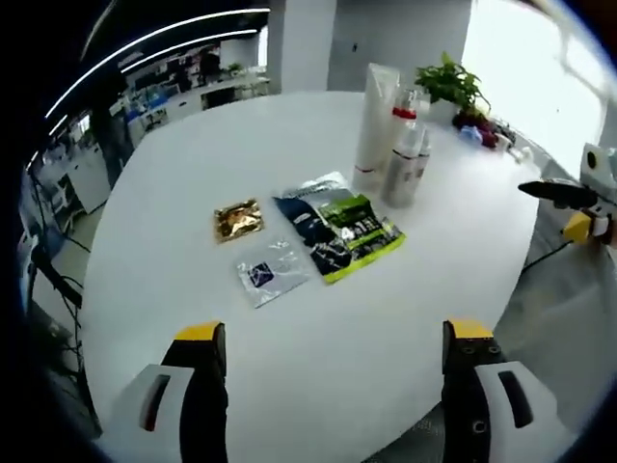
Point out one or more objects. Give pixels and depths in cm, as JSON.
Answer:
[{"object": "plant", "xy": [448, 82], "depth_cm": 61.7}, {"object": "tall tube", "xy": [374, 121], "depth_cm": 22.4}, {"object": "bottles", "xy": [405, 159], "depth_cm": 22.7}]

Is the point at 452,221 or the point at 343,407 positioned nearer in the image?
the point at 343,407

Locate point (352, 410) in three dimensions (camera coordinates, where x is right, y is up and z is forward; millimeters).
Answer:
(20, -141, 121)

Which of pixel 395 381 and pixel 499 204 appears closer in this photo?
pixel 395 381

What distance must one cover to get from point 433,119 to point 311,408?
1094mm

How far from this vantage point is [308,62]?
6.198ft

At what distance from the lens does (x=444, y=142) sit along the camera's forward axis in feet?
1.816

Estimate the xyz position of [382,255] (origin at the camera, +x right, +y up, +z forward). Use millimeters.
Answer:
(62, -20, 228)

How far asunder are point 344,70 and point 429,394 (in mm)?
3498

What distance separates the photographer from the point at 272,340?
158 millimetres

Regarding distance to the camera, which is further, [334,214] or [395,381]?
[334,214]

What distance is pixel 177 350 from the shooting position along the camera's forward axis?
0.216ft

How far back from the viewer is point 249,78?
193.5 cm

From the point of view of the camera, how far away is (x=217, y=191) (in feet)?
0.933

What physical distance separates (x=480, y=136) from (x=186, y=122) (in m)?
1.199

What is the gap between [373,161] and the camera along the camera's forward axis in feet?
0.893

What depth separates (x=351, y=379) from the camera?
0.140m

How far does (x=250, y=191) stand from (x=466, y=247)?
330mm
